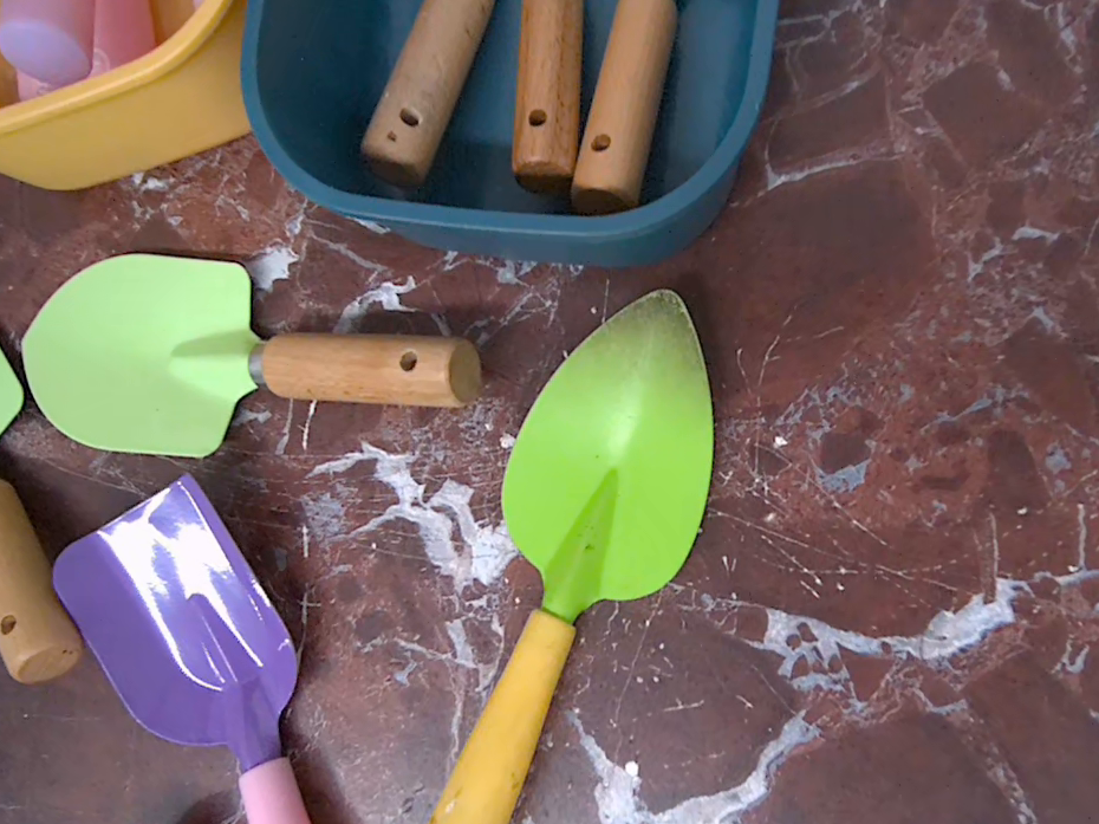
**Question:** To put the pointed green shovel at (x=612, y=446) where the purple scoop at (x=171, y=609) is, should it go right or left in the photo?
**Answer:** left

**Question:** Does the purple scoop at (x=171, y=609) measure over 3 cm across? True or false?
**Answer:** true

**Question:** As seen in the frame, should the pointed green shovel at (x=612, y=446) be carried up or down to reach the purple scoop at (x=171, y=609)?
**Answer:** down

